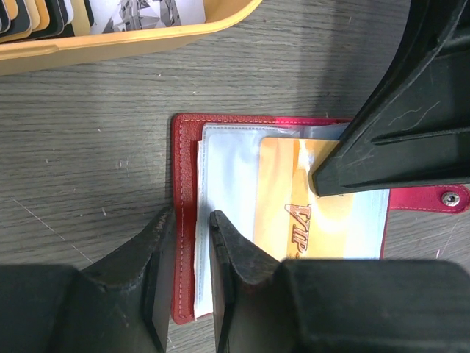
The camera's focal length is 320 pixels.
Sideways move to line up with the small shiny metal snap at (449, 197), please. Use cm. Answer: Just about 17.0 cm to the right.
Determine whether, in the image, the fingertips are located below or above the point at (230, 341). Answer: In the image, the fingertips are above the point at (230, 341).
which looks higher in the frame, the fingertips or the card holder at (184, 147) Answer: In the frame, the card holder at (184, 147) appears higher than the fingertips.
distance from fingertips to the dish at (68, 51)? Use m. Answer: It measures 0.088 m.
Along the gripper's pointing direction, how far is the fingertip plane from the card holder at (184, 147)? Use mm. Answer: Approximately 22 mm.
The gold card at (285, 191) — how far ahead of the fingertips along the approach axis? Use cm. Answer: Still 2.0 cm.
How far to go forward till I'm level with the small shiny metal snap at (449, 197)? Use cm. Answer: Around 4.1 cm forward.
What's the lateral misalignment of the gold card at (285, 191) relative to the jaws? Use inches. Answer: 2.0 in to the right or so.
